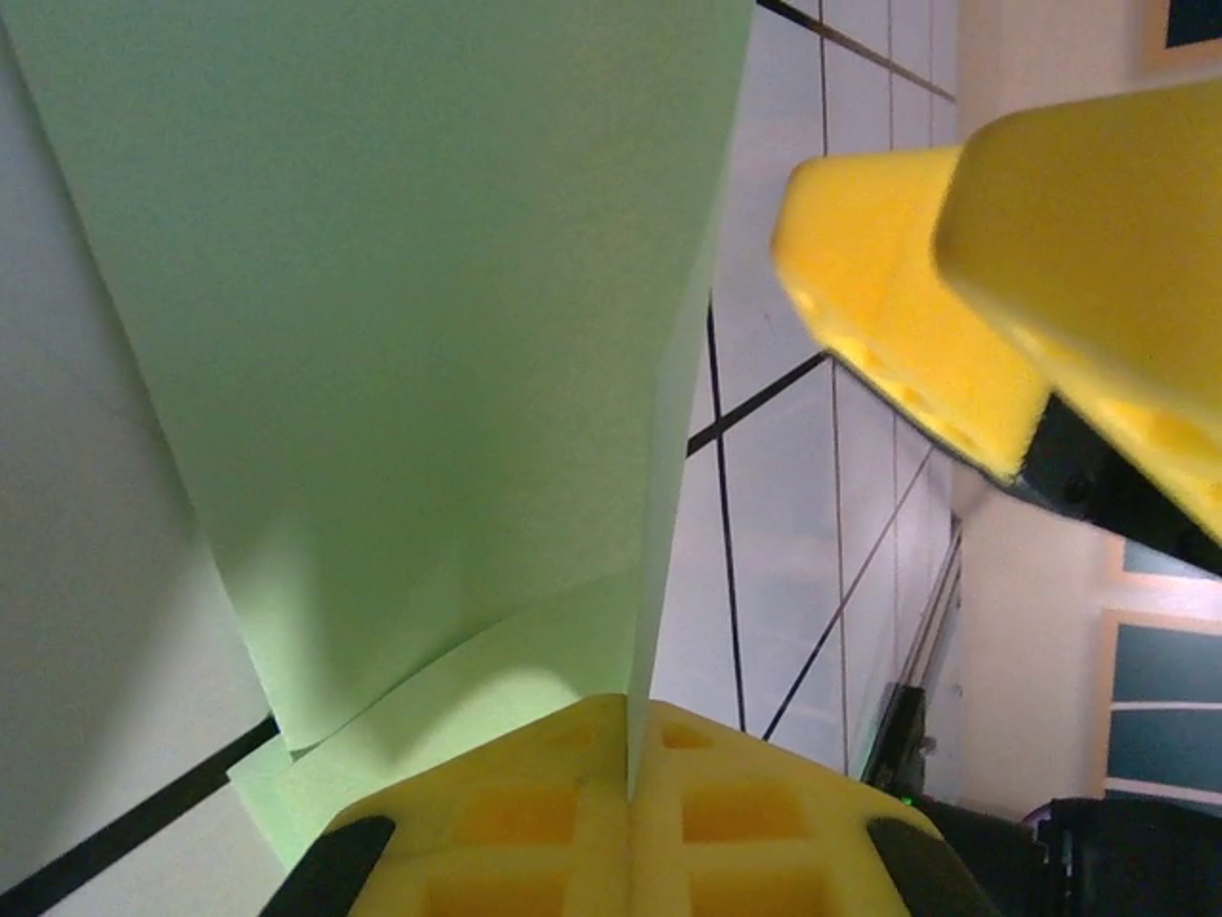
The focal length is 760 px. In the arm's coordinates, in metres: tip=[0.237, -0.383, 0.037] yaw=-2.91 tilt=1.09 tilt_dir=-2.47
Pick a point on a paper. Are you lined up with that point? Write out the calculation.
Paper: pixel (421, 342)
Where the gripper would land if lowered straight down: (447, 695)
Offset right in the picture ≈ -0.005 m
Offset up in the picture ≈ 0.049 m
Picture right, in the arm's axes = (cos(yaw), sin(yaw)) = (cos(-2.91), sin(-2.91)) = (-0.973, -0.230)
Picture up, in the arm's axes = (-sin(yaw), cos(yaw)) = (0.230, -0.973)
Move = offset right × picture right + offset up × picture up = -0.005 × (-0.973, -0.230) + 0.049 × (0.230, -0.973) = (0.016, -0.047) m
Goal = tip + move = (0.237, -0.383) + (0.016, -0.047) = (0.253, -0.430) m
Length of the move = √(0.016² + (-0.047)²) = 0.050 m
Lined up (within 0.02 m)? 0.050 ≥ 0.02, so no
